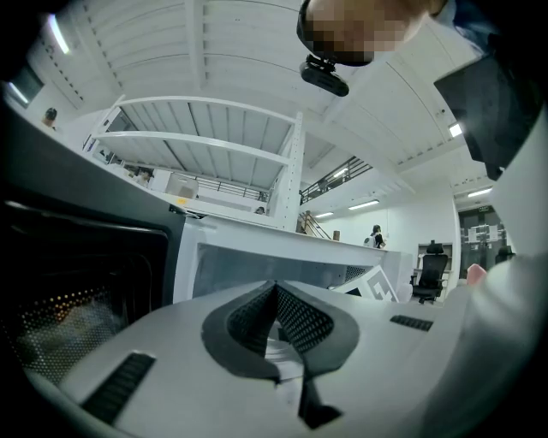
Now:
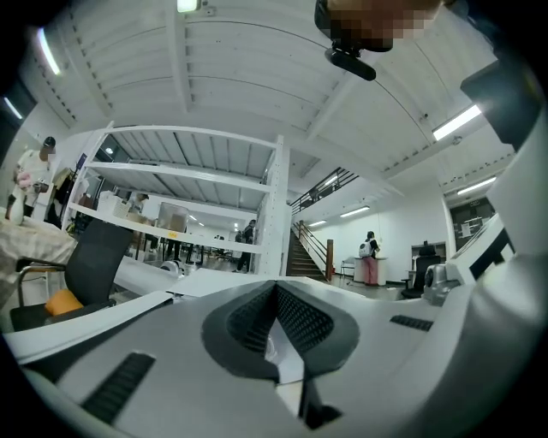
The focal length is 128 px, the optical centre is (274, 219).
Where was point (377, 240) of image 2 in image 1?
[383, 235]
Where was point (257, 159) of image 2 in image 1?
[273, 136]
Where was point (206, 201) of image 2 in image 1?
[217, 177]
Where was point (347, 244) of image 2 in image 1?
[353, 237]
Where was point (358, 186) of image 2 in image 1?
[370, 178]
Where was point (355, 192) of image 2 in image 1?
[366, 185]
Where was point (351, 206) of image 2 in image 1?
[360, 199]
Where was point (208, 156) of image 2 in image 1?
[222, 131]
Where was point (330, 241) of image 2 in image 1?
[336, 233]
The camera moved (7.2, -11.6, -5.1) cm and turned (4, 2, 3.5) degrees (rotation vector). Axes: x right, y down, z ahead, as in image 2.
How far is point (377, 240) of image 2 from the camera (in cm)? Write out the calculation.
Same point in image 1: (383, 235)
Lens distortion: too large to triangulate
Depth ≈ 324.1 cm
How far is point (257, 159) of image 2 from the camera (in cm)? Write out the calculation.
Same point in image 1: (273, 136)
Lens distortion: too large to triangulate
Depth ≈ 117.5 cm
